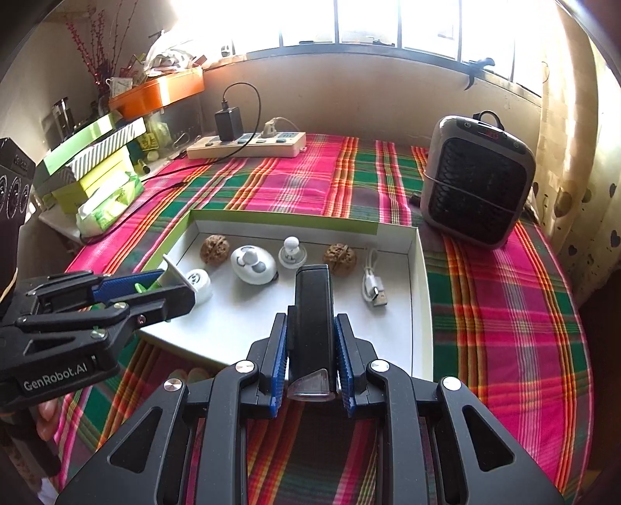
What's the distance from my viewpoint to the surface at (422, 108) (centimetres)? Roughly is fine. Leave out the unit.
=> 41
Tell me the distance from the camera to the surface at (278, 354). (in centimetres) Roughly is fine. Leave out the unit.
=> 9
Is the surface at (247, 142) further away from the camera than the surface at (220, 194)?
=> Yes
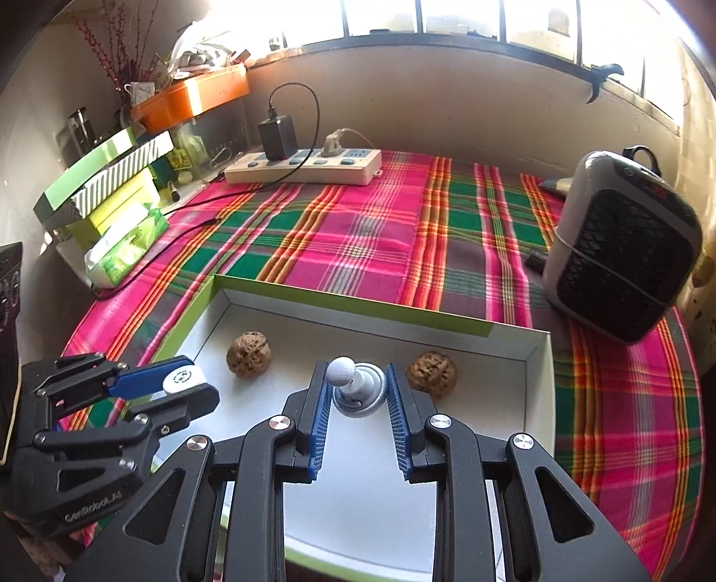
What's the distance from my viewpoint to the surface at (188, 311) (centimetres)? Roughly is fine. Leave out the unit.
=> 17
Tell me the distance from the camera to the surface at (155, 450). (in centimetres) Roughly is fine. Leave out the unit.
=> 8
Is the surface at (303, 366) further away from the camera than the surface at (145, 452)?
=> Yes
